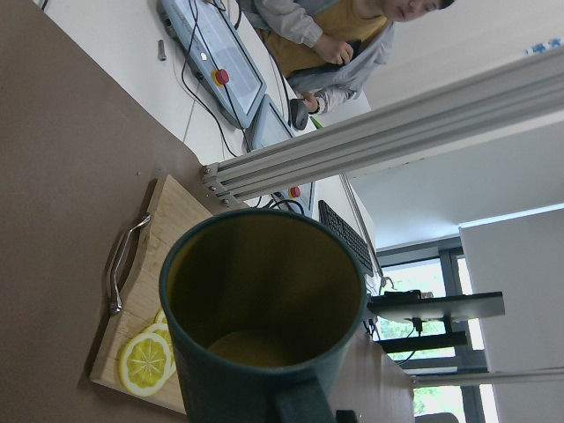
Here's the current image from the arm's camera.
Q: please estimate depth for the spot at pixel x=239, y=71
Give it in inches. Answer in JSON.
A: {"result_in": 36.9}
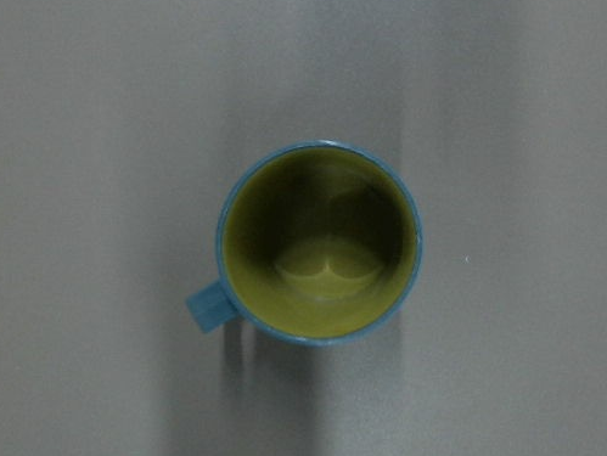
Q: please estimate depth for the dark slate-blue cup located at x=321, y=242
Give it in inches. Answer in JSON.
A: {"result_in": 12.8}
